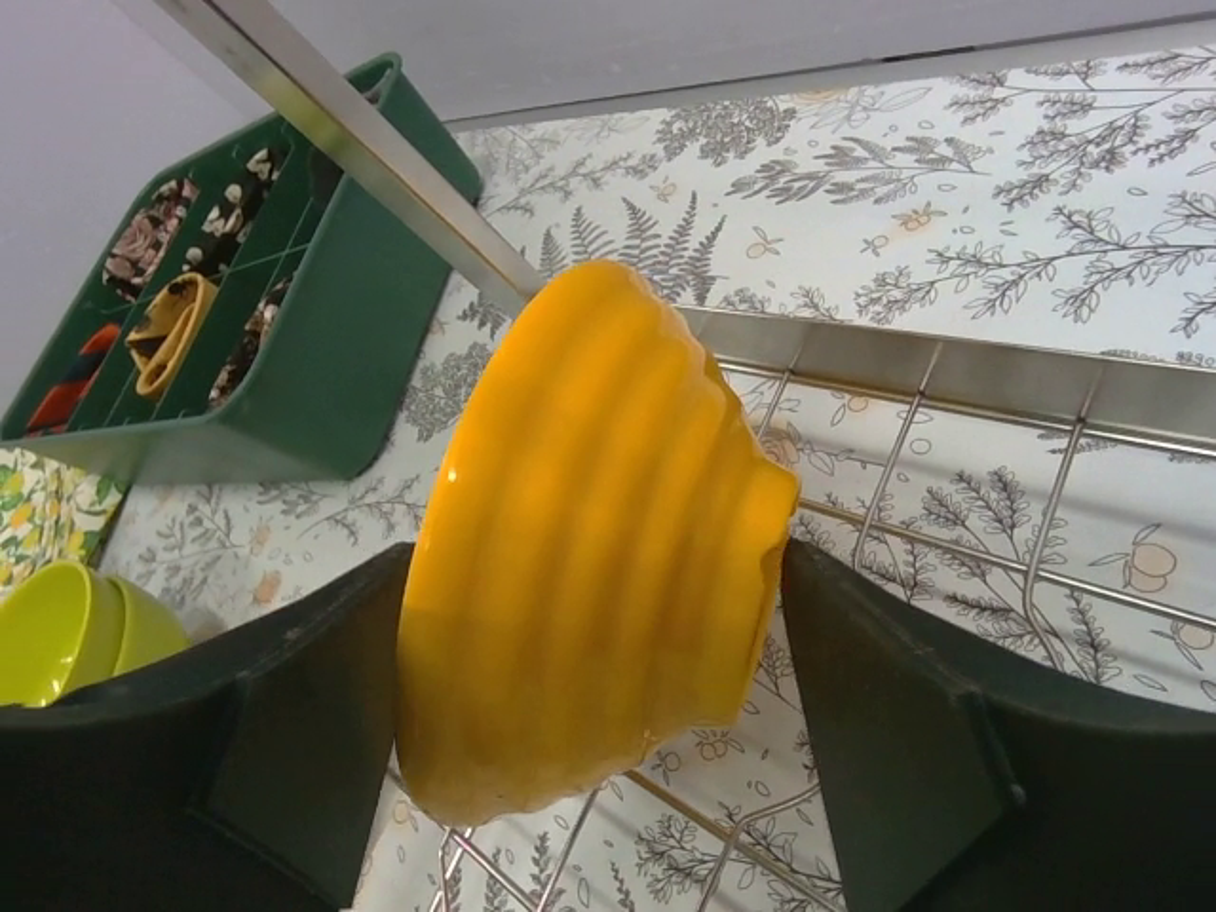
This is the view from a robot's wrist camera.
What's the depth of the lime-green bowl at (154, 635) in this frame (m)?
0.346 m
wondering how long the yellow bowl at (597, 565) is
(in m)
0.099 m
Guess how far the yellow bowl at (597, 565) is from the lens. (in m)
0.121 m
